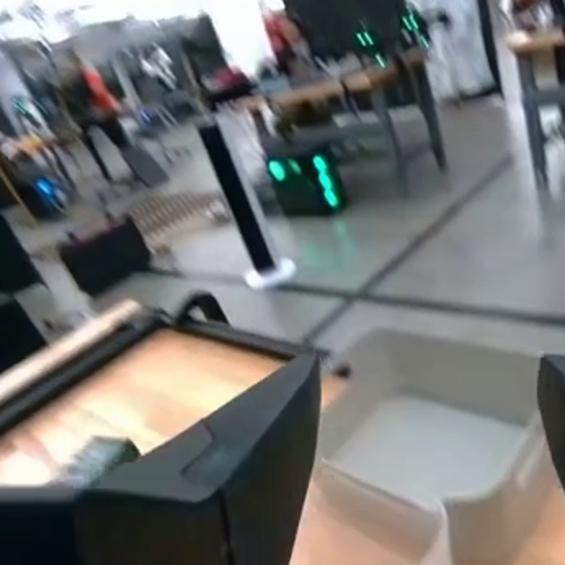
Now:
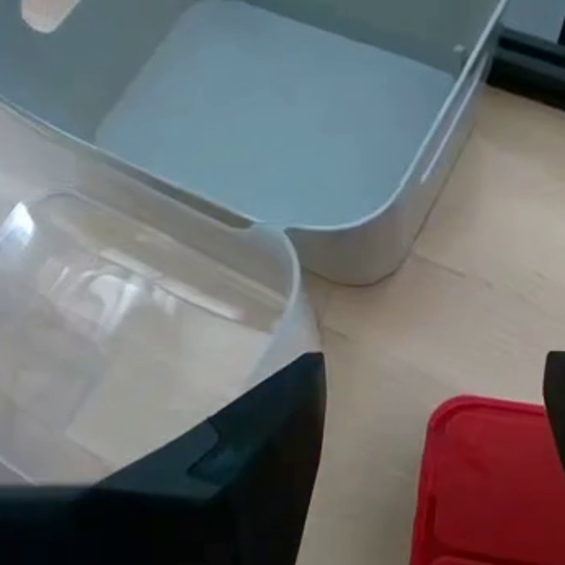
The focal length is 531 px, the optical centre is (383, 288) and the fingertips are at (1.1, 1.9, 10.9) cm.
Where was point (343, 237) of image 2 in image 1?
[474, 509]
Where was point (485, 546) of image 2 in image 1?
out of view
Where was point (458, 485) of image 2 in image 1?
out of view
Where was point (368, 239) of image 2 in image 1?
[487, 516]
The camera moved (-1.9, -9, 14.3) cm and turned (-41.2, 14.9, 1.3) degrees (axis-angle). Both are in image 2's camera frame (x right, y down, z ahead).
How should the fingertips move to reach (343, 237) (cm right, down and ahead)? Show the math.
Same point in image 1: (474, 509)
Lens distortion: small
Corrected for the turn = (474, 509) rotated by (41.2, -14.9, -1.3) degrees = (329, 106)
Parallax in y = 106 − 237 = -131 px
Pixels from centre = 106 − 288 = -182 px
Depth = (focal length × move down − pixels from centre × move ahead) ÷ parallax = (531 × (-9) − (-182) × 14.3) ÷ (-131) = (-4779 − (-2602.6)) ÷ (-131) = -2176.4 ÷ (-131) = 16.6 cm
Right of the camera = (x − centre x) × depth ÷ focal length = (343 − 383) × 16.6 ÷ 531 = -1.3 cm
Down from the camera = (y − centre y) × depth ÷ focal length = (237 − 288) × 16.6 ÷ 531 = -1.6 cm
Offset = (right, down, depth) − fingertips = (-1.3, -1.6, 16.6) − (1.1, 1.9, 10.9) = (-2.4, -3.5, 5.7) cm
Between the fingers? no
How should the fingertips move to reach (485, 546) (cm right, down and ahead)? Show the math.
Same point in image 1: out of view, so can't triangulate
Estimated depth ≈ 13.4 cm
Right of the camera = (x − centre x) × depth ÷ focal length = (485 − 383) × 13.4 ÷ 531 = 2.6 cm
Down from the camera = (y − centre y) × depth ÷ focal length = (546 − 288) × 13.4 ÷ 531 = 6.5 cm
Offset = (right, down, depth) − fingertips = (2.6, 6.5, 13.4) − (1.1, 1.9, 10.9) = (1.5, 4.6, 2.5) cm
Between the fingers? no
